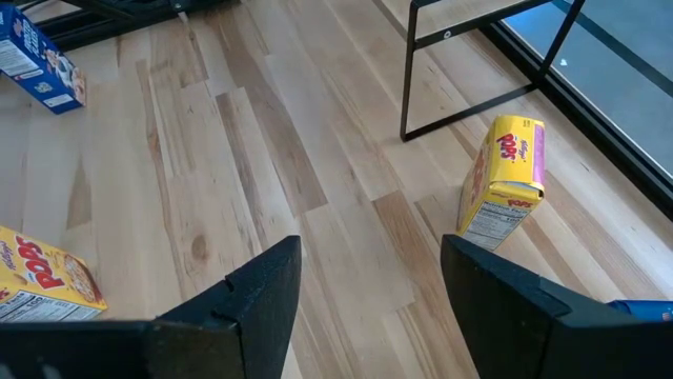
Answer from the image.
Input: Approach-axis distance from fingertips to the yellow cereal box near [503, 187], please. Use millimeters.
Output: Roughly 144mm ahead of the tips.
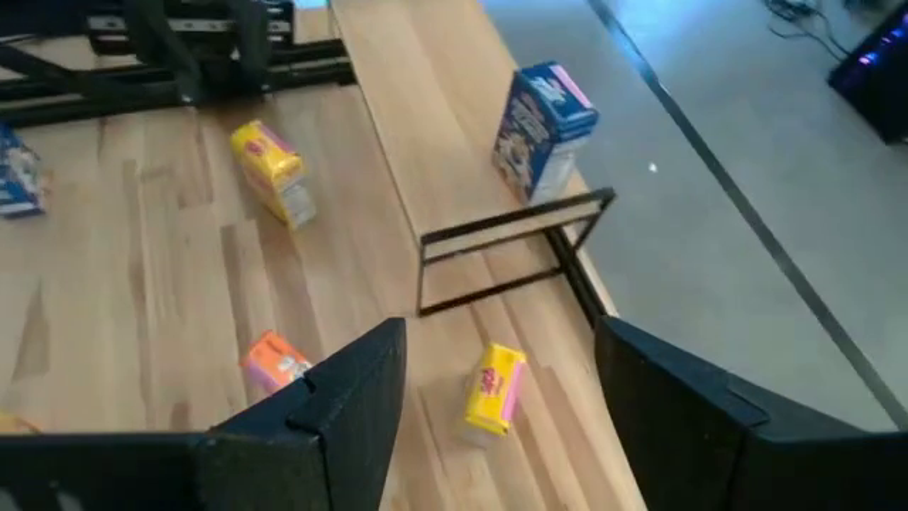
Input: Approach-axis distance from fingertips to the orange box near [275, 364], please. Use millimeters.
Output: Roughly 239mm ahead of the tips.
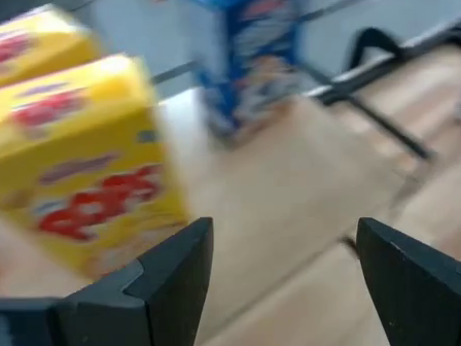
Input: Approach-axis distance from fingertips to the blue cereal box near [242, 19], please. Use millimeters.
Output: Roughly 117mm ahead of the tips.
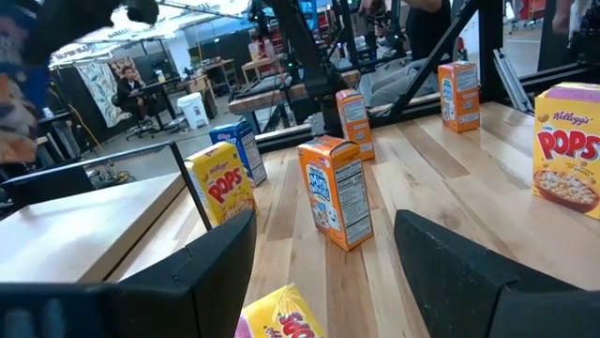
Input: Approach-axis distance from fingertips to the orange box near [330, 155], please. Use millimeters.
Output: Roughly 206mm ahead of the tips.
